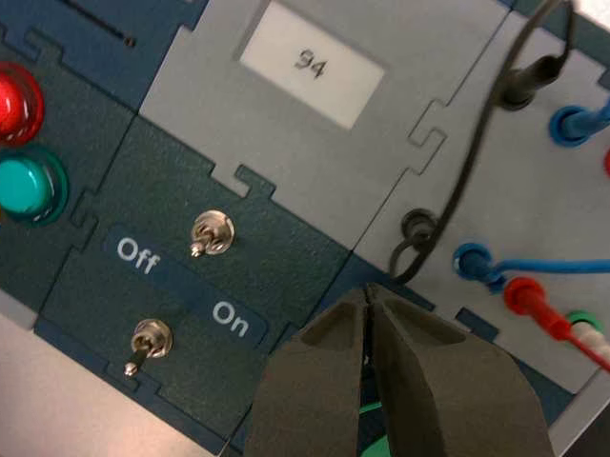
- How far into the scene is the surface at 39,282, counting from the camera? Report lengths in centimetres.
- about 18.2 centimetres
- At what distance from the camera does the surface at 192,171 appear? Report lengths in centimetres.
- about 16.0 centimetres
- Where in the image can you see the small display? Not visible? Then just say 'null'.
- 312,62
